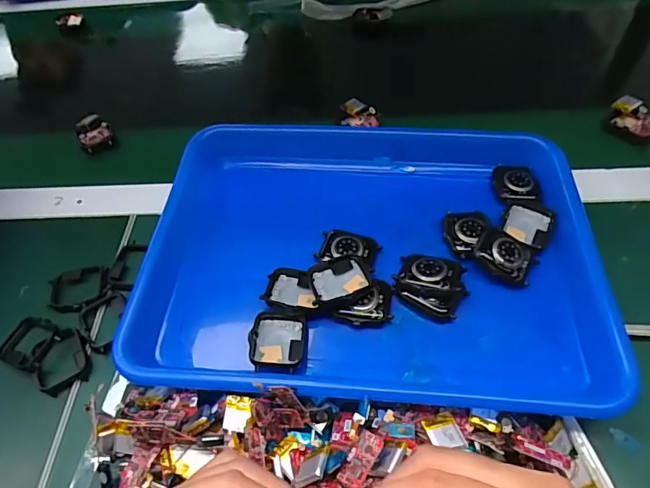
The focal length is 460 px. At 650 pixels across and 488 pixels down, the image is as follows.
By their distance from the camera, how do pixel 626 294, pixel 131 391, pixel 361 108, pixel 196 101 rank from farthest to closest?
pixel 196 101, pixel 361 108, pixel 626 294, pixel 131 391

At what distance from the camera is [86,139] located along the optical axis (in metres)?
0.48

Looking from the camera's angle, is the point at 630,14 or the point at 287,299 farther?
the point at 630,14

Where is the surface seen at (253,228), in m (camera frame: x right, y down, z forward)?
(-0.063, -0.013, 0.396)

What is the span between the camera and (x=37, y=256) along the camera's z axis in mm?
398

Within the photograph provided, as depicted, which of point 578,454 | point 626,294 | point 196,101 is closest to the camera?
point 578,454

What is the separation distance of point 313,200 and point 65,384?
0.24m

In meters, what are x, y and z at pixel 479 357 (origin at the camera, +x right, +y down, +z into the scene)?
(0.103, 0.076, 0.310)

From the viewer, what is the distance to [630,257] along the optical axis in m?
0.36

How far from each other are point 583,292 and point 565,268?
0.03 m

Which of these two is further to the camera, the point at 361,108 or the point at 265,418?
the point at 361,108

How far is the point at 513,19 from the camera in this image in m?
0.89

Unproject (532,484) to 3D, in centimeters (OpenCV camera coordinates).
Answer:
(7.5, 8.7, 16.8)

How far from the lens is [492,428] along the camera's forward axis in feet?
0.90

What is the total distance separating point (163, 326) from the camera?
0.33 m

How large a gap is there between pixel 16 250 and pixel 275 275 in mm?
244

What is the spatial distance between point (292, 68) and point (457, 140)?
2.584 ft

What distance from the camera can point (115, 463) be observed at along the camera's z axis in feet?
0.91

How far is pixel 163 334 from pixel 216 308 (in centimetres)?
4.9

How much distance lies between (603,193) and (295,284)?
0.940 feet

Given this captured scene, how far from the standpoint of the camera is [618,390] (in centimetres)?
27.0

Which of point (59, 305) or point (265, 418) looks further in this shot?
point (59, 305)

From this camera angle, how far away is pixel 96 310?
355 mm
